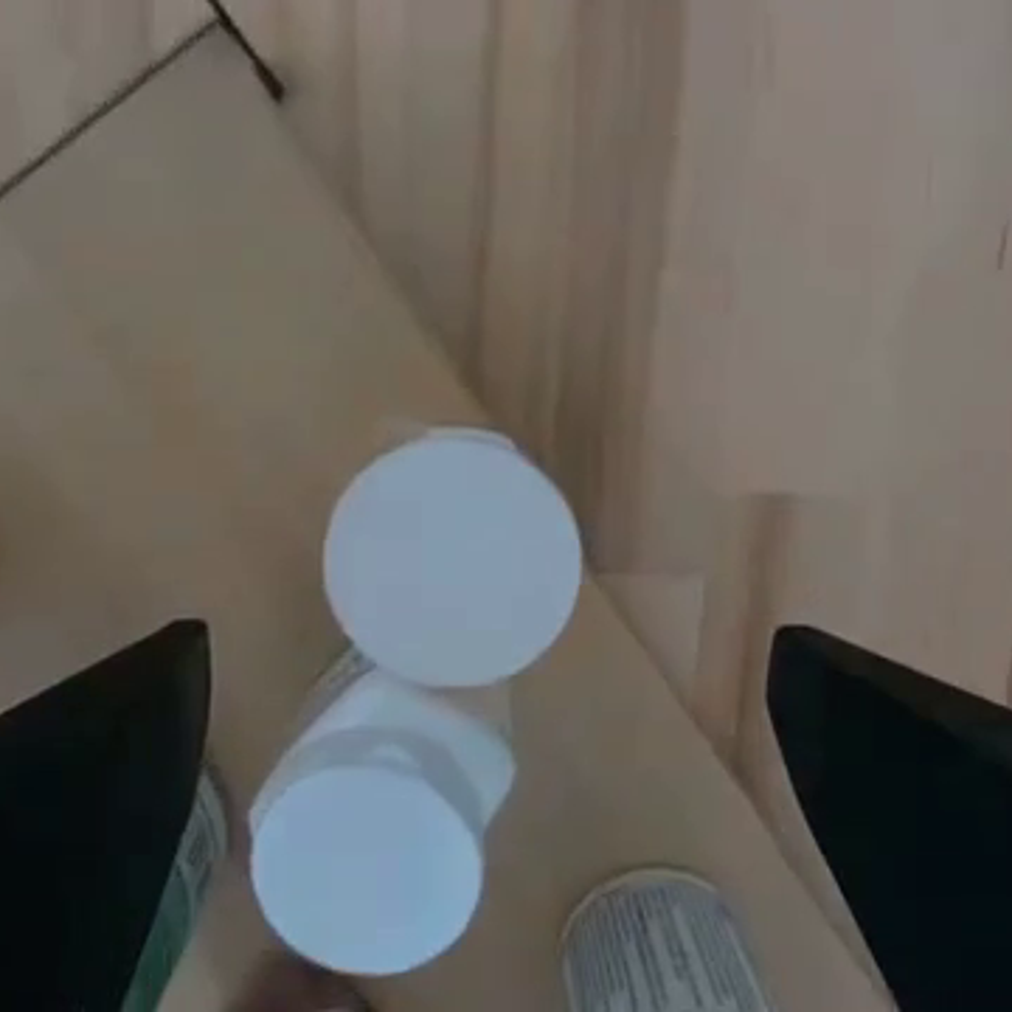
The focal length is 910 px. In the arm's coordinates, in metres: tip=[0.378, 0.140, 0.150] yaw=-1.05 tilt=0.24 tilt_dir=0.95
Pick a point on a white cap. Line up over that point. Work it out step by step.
White cap: at (451, 552)
Going straight down, the gripper lands at: (516, 586)
Gap right in the picture ≈ -0.012 m
Gap up in the picture ≈ 0.006 m
Picture right, in the arm's axes = (cos(yaw), sin(yaw)) = (cos(-1.05), sin(-1.05)) = (0.498, -0.867)
Picture up, in the arm's axes = (-sin(yaw), cos(yaw)) = (0.867, 0.498)
Move = gap right × picture right + gap up × picture up = -0.012 × (0.498, -0.867) + 0.006 × (0.867, 0.498) = (-0.001, 0.013) m
Goal = tip + move = (0.378, 0.140) + (-0.001, 0.013) = (0.377, 0.153) m
Length of the move = √((-0.001)² + 0.013²) = 0.013 m
Lined up to begin with (within 0.02 m)? 0.013 < 0.02, so yes
